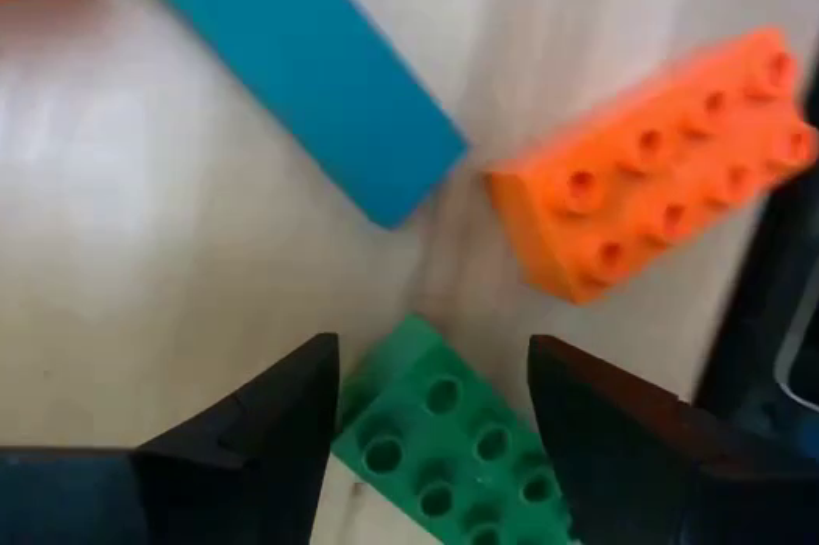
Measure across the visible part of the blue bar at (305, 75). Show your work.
Physical size ~ 2.4 cm
Opposite edges: (269, 110), (367, 18)
Size in pixels = sqrt((367 - 269)**2 + (110 - 18)**2) = 134 px
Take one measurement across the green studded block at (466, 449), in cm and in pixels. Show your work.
Physical size ~ 3.1 cm
Opposite edges: (405, 512), (508, 406)
Size in pixels = sqrt((508 - 405)**2 + (512 - 406)**2) = 148 px
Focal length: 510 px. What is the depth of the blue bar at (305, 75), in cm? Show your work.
Depth = focal length * physical size / size in pixels = 510 * 2.4 / 134 = 9.1 cm
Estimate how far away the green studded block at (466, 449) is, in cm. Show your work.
Depth = focal length * physical size / size in pixels = 510 * 3.1 / 148 = 10.7 cm
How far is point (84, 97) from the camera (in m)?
0.093
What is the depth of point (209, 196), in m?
0.101
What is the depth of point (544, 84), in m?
0.113
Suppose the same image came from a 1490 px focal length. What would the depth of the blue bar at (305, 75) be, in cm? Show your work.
Depth = focal length * physical size / size in pixels = 1490 * 2.4 / 134 = 26.7 cm
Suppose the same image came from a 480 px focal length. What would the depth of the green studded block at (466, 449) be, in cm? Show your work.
Depth = focal length * physical size / size in pixels = 480 * 3.1 / 148 = 10.1 cm
